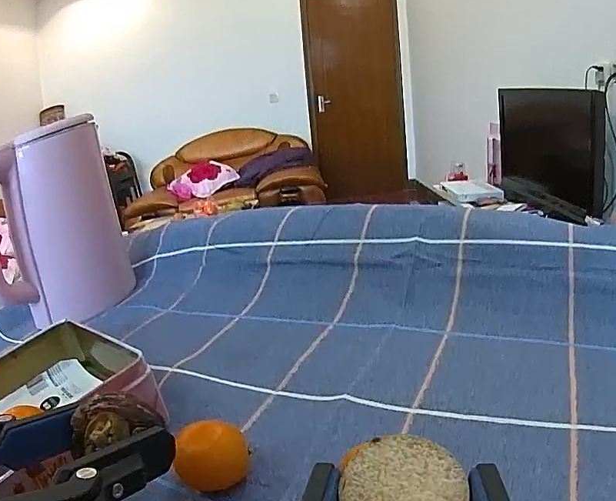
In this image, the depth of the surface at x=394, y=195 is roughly 4396 millimetres.
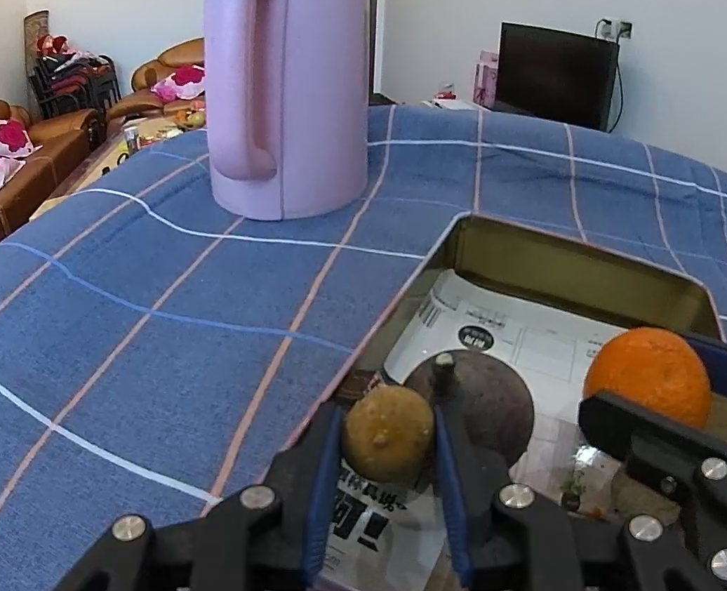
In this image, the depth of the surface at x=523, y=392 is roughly 134 millimetres.
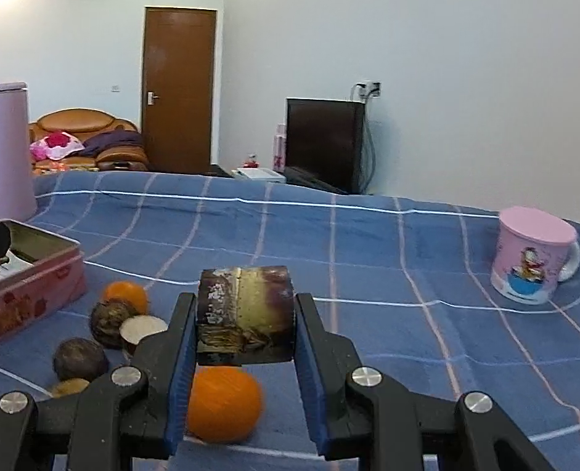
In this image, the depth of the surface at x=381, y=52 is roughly 1631 millimetres.
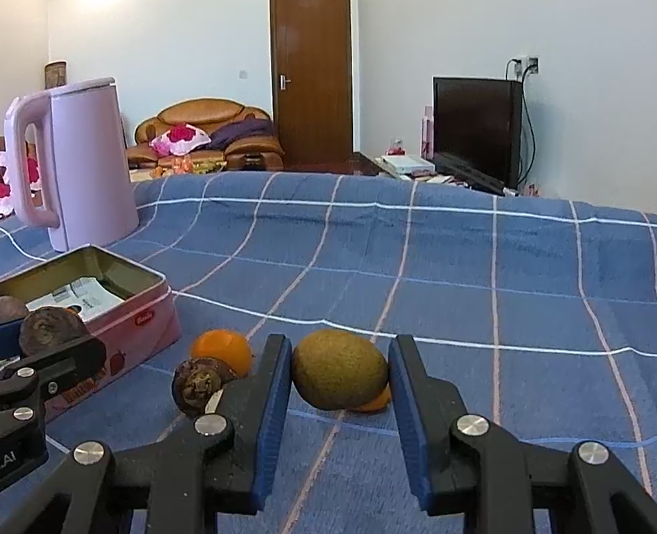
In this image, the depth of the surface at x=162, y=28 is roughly 3546 millimetres.
